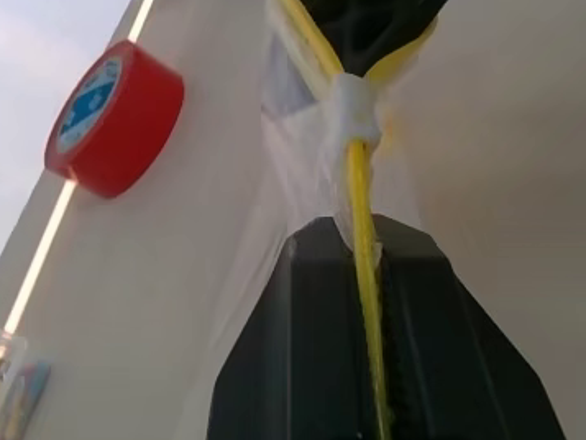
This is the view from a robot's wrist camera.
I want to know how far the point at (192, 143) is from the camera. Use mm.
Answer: 404 millimetres
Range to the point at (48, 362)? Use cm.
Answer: 40.4 centimetres
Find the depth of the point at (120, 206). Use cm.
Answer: 44.3 centimetres
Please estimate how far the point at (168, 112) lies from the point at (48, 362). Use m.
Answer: 0.177 metres
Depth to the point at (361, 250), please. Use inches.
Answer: 3.0 inches
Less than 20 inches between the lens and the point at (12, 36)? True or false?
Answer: False
